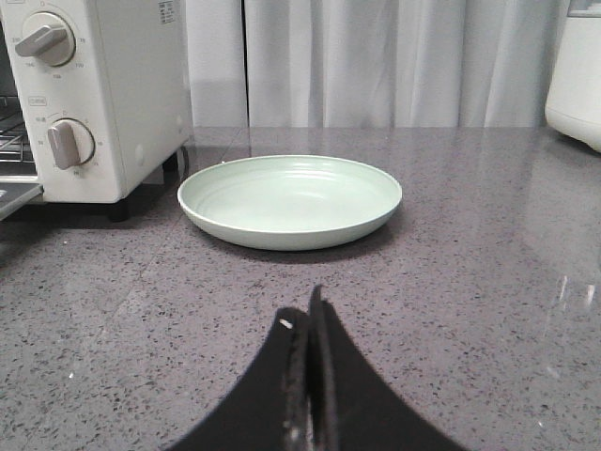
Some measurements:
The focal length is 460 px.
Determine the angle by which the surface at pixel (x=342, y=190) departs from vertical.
76 degrees
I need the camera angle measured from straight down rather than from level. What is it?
65 degrees
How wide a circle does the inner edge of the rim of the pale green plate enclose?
0.192 m
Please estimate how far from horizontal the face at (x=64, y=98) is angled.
90 degrees
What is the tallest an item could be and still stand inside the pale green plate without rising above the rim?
0.025 m
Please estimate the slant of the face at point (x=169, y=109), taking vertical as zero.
1 degree
